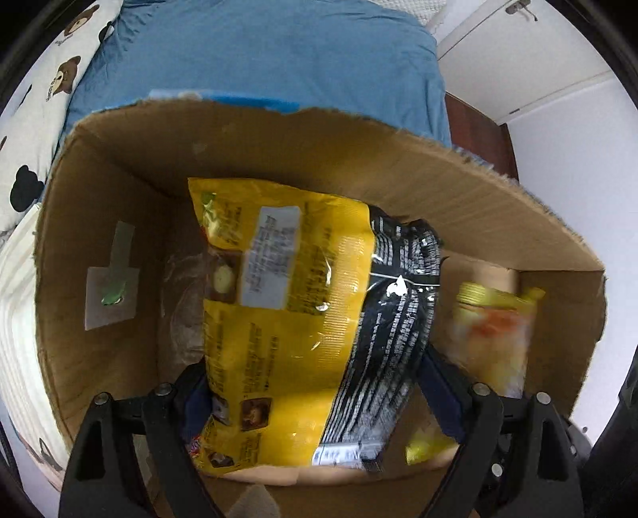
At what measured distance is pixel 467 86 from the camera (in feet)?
3.450

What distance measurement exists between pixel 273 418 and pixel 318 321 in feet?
0.144

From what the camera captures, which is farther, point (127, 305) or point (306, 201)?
point (127, 305)

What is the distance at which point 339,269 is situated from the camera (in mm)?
76

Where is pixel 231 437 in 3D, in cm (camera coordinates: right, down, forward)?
(-3.5, 6.8, 7.6)

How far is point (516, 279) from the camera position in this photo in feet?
0.561

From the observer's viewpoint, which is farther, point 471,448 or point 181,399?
point 181,399

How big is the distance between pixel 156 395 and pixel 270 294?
2.16 inches

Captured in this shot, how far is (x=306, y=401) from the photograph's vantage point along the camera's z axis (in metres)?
0.081

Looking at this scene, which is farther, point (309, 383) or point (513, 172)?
point (513, 172)

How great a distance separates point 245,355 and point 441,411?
0.245 feet

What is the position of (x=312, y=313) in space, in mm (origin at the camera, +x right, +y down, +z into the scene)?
(-2, 15, 77)

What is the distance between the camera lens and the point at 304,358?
0.257 ft

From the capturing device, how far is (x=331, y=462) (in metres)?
0.089

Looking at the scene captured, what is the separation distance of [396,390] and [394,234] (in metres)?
0.064

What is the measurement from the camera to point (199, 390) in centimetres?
7.1

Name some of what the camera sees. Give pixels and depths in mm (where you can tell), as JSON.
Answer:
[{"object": "bear-print pillow", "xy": [43, 91]}, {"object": "blue quilt", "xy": [259, 52]}, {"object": "open cardboard box", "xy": [279, 140]}, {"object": "yellow snack bag", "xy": [287, 302], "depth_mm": 75}, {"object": "black packet", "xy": [398, 302], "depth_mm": 83}]

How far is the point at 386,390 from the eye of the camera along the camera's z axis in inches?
3.50
